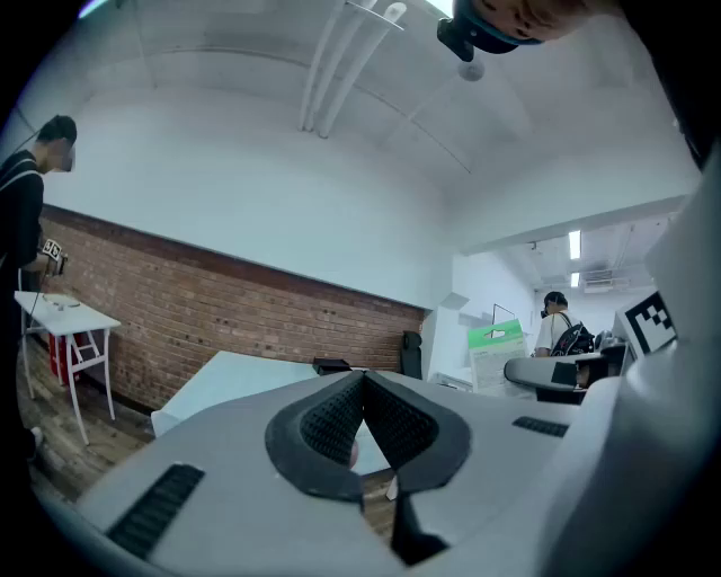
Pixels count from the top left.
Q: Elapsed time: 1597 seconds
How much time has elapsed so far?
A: 1597 seconds
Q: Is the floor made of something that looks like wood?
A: Yes, it looks like wood.
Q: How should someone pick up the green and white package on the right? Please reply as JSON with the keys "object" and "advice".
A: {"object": "green and white package", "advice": "Grip it gently by its edges and avoid squeezing hard, since it could bend or crush."}
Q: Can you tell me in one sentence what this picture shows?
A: A fisheye view past a gripper's dark fingers shows a room with white upper walls, a brick lower wall, white tables and a few people around.
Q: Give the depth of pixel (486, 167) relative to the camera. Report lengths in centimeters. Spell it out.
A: one hundred forty-nine centimetres
